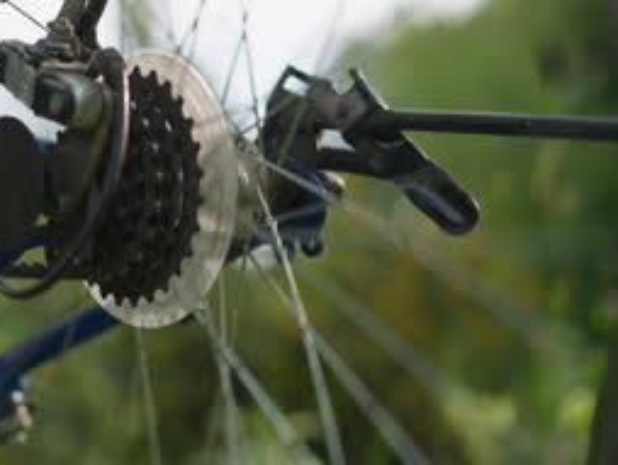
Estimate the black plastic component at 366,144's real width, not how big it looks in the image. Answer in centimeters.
3.7cm.
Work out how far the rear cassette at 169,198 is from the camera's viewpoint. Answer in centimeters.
101.2cm.
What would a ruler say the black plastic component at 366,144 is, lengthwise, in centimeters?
11.5cm.
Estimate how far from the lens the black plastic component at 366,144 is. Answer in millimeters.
1038mm.
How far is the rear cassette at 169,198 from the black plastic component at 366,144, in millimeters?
103mm.
